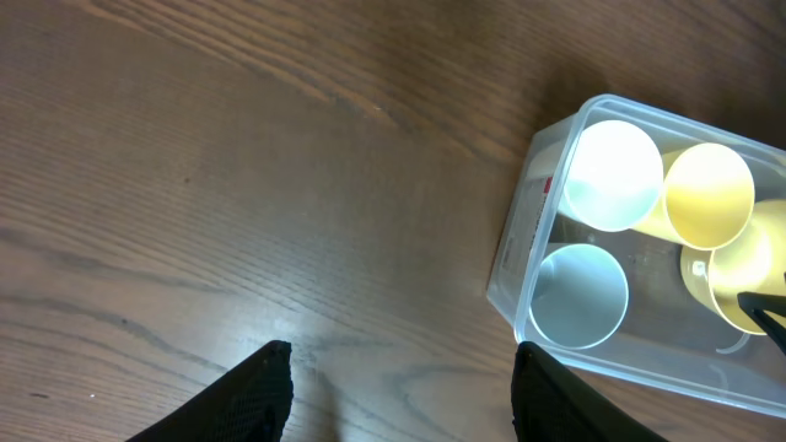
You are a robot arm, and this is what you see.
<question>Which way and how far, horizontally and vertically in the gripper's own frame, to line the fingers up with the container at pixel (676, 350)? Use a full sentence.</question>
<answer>The sideways and vertical offset from the gripper's axis to the container at pixel (676, 350) is 28.0 cm to the right and 21.7 cm down.</answer>
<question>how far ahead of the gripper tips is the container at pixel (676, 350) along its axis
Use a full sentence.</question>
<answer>In the gripper's forward direction, the gap from the tips to the container at pixel (676, 350) measures 22.8 cm.</answer>
